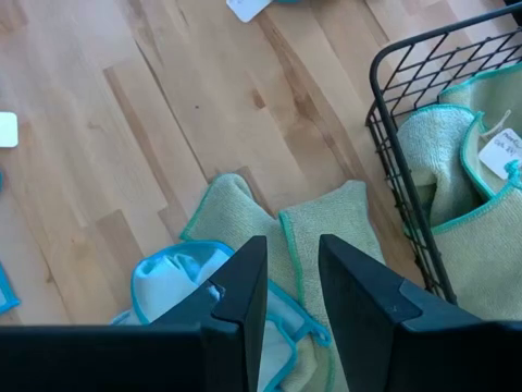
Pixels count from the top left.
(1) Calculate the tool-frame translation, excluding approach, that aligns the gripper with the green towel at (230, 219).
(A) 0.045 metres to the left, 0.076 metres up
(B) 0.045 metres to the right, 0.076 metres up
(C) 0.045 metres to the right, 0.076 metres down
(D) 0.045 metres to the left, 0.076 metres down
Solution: D
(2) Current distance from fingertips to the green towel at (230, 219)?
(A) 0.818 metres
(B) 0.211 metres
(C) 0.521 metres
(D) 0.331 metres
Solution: B
